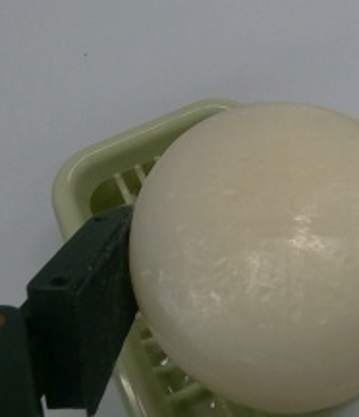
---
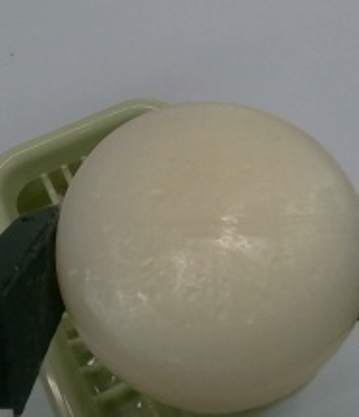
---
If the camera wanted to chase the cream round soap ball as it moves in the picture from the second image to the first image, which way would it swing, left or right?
Right

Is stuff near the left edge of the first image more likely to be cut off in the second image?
Yes

